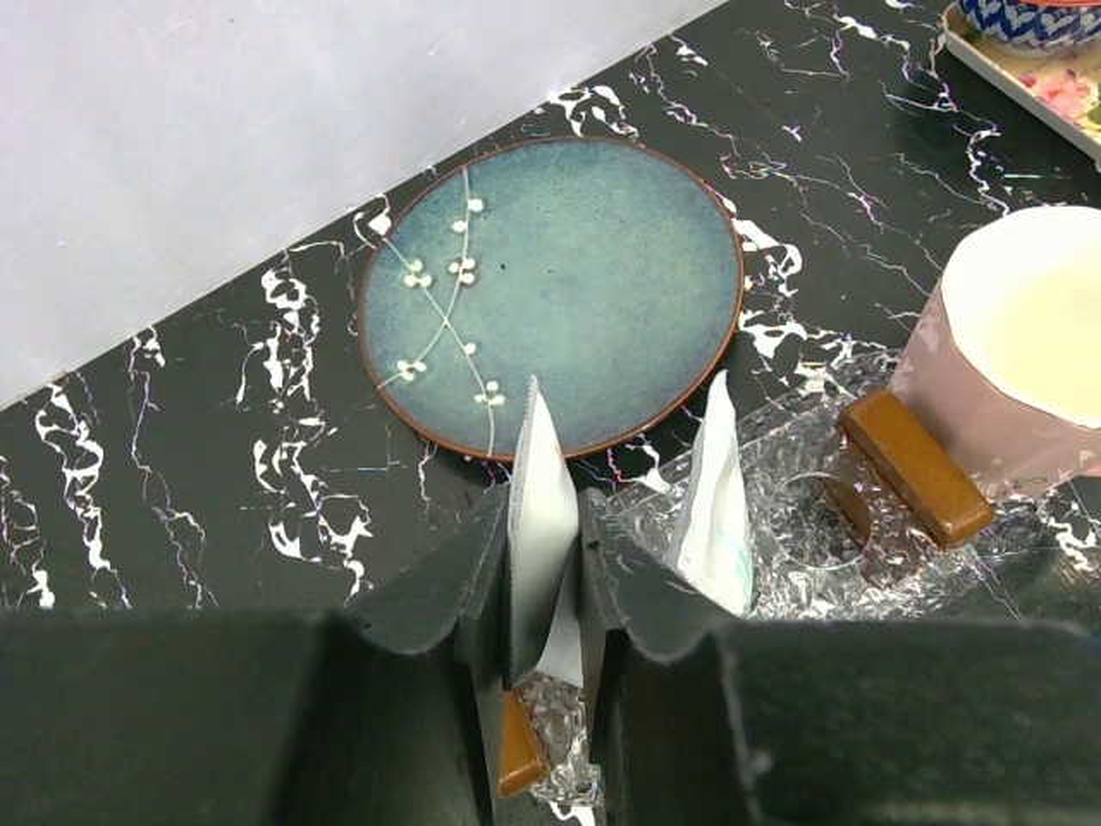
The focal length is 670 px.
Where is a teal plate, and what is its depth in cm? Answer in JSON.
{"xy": [578, 265], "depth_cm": 38.7}
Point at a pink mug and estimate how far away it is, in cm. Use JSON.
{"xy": [1000, 369], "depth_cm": 20.6}
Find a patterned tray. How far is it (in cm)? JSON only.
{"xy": [1057, 86], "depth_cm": 38.8}
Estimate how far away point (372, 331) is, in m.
0.374
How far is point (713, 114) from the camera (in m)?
0.432
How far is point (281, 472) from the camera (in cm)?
37.4
